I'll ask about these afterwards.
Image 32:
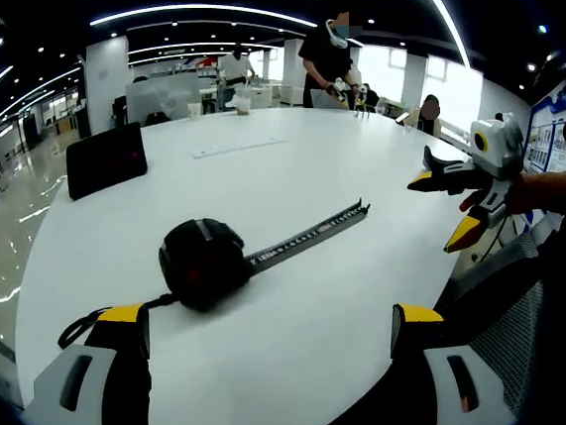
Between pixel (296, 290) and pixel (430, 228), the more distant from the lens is pixel (430, 228).
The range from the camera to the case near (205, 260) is 17.1 cm.
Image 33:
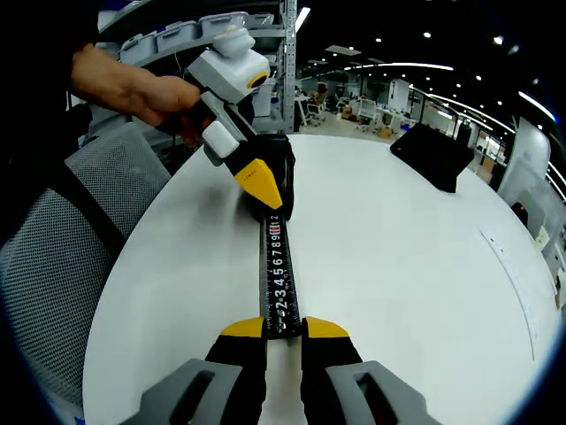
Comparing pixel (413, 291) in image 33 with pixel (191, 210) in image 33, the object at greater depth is pixel (191, 210) in image 33.
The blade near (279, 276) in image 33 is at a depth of 13.7 cm.
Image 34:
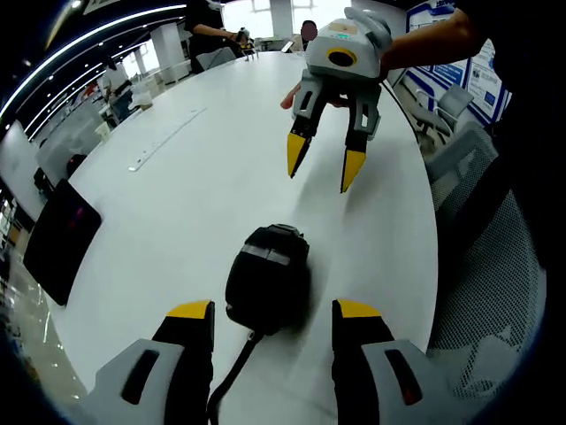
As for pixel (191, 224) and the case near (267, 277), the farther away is pixel (191, 224).
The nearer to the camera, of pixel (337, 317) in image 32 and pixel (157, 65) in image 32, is pixel (337, 317) in image 32.
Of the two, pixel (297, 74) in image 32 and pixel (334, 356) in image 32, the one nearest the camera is pixel (334, 356) in image 32.
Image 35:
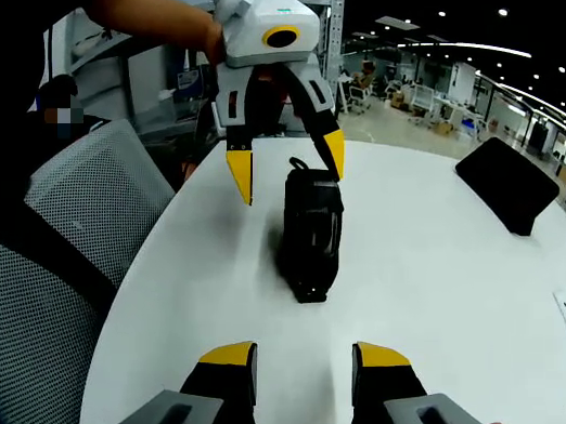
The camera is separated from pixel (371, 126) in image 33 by 372.1 cm.
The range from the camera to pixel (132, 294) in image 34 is 18.5 cm.
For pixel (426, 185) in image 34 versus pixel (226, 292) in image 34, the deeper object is pixel (426, 185) in image 34.
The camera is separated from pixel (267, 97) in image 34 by 47.8 cm.
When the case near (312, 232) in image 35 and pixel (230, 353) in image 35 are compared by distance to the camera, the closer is pixel (230, 353) in image 35.
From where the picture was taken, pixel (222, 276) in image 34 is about 20.2 cm away.
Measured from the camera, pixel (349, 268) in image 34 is 19.8 cm away.
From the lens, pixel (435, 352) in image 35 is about 13.3 cm away.
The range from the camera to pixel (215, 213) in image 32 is 33.8 cm.
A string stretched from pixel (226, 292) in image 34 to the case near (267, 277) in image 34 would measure 3.0 cm.
